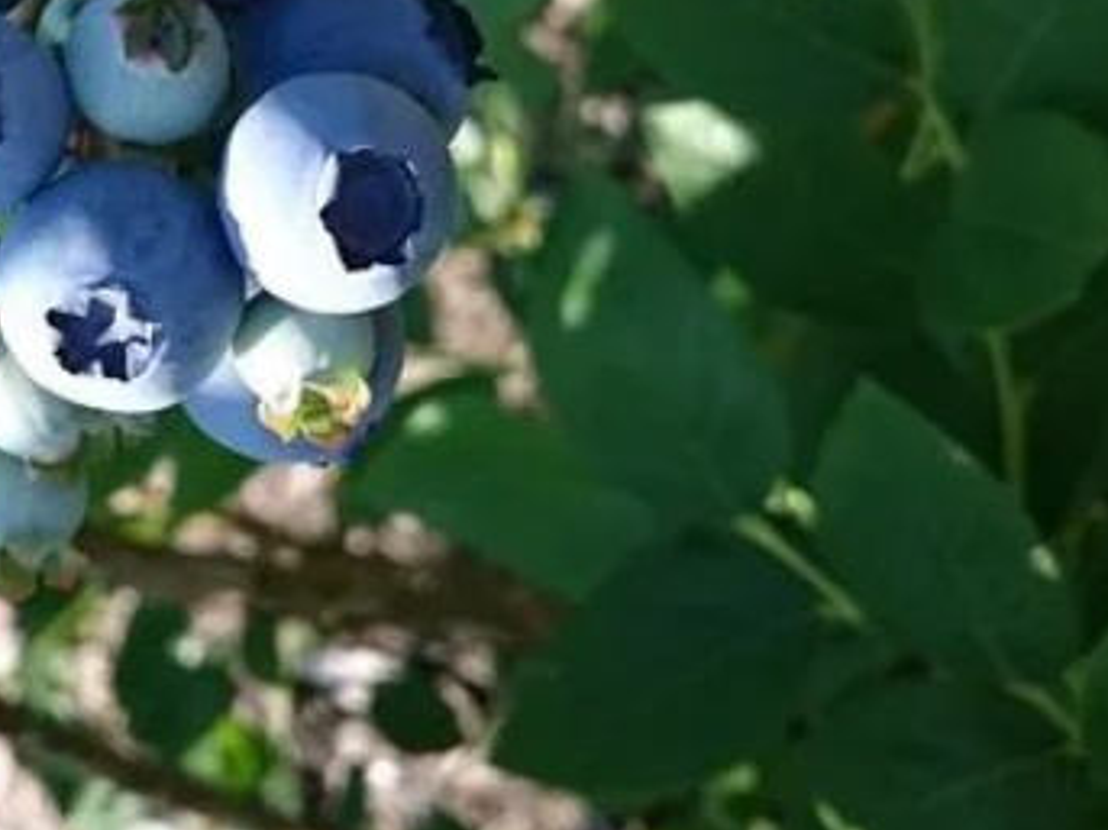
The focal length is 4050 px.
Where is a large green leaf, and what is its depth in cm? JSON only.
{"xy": [663, 673], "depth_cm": 33.4}
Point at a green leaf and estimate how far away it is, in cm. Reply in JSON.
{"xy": [650, 363], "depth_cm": 33.6}
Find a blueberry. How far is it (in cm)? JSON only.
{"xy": [117, 289], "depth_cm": 24.5}
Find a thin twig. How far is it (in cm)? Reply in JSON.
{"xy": [95, 750], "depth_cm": 41.6}
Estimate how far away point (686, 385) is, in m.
0.336
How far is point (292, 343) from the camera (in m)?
0.251
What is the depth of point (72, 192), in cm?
24.8
